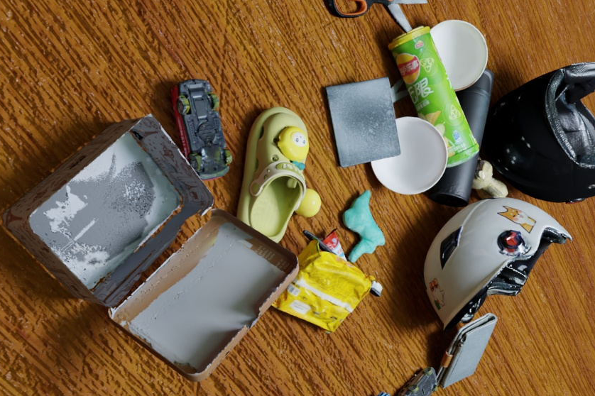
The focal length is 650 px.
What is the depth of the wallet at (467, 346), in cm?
113.8
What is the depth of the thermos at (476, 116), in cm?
113.8
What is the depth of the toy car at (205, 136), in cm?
78.4
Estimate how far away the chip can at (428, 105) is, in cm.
103.7
